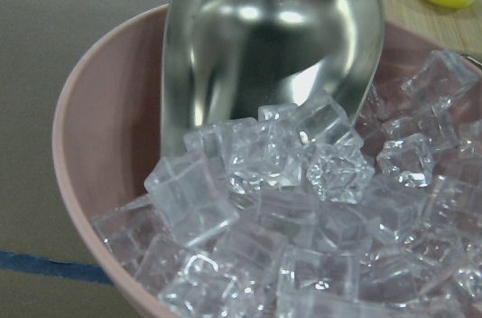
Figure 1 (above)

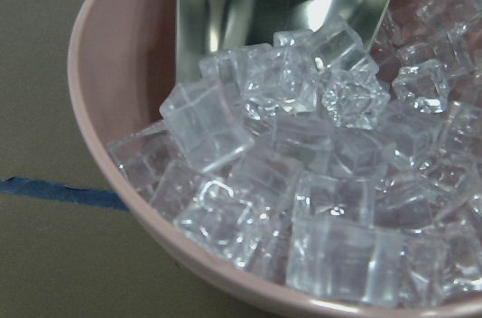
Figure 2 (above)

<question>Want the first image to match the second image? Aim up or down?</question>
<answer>Down</answer>
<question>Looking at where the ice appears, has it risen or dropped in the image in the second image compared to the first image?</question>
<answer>Risen</answer>
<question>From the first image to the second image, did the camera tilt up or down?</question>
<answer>Down</answer>
